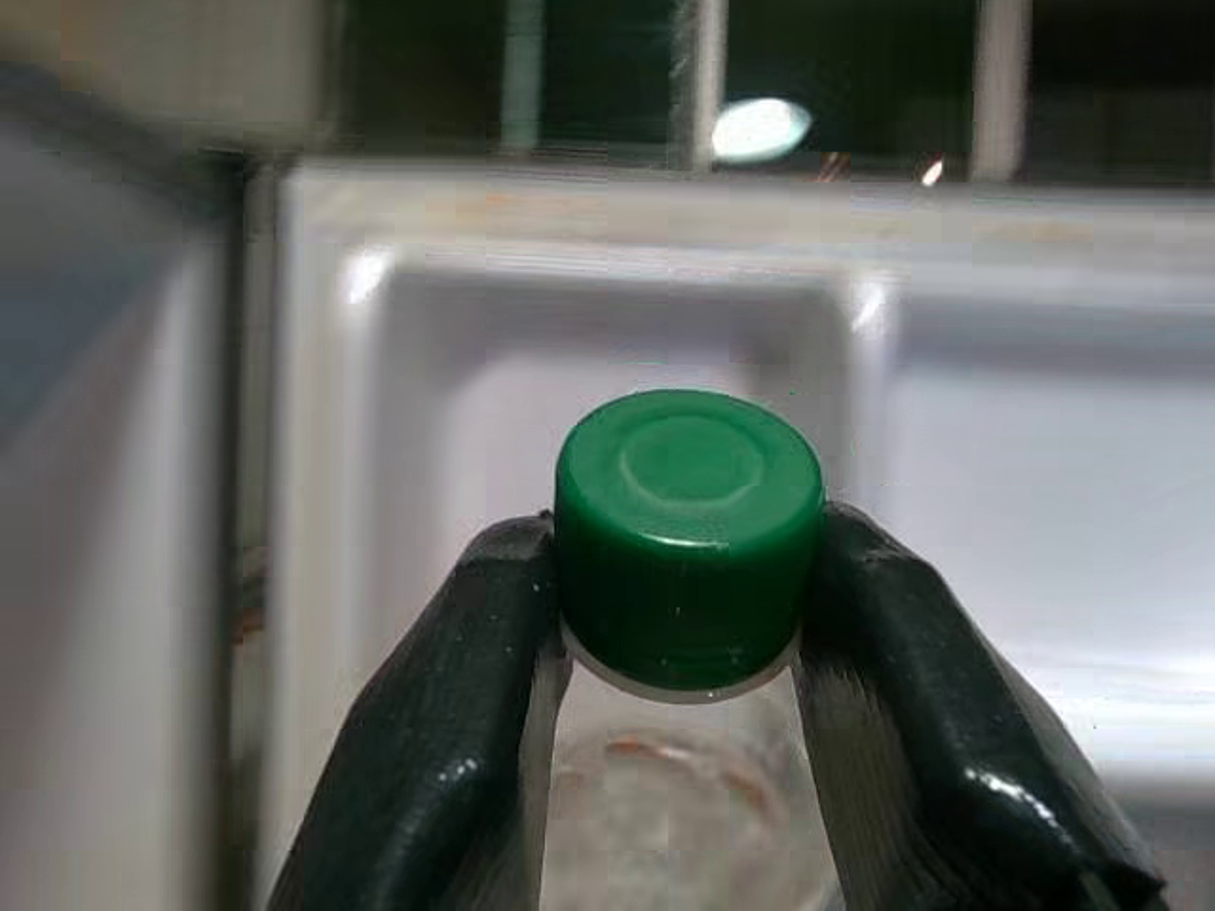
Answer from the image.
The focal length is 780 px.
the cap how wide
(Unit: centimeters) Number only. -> 2.8
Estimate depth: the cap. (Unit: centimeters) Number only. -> 7.7
